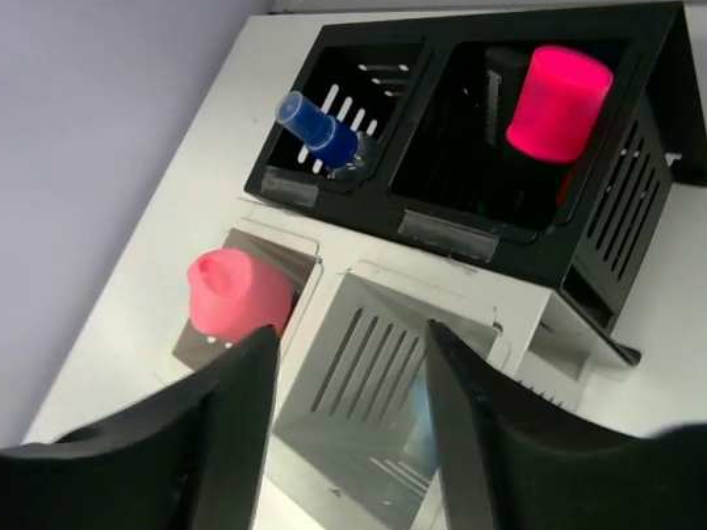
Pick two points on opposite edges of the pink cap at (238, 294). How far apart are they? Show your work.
Actual size ≈ 4.7 cm
Endpoints: (189, 296), (294, 292)
Apparent size = √((294 − 189)² + (296 − 292)²) = 105 px
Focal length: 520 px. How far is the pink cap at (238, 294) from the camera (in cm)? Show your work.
Depth = focal length × actual size / apparent size = 520 × 4.7 / 105 = 23.3 cm
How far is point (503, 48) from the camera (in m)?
0.211
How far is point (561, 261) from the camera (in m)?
0.165
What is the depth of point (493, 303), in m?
0.176
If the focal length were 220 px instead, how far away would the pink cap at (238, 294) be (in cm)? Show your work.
Depth = focal length × actual size / apparent size = 220 × 4.7 / 105 = 9.8 cm
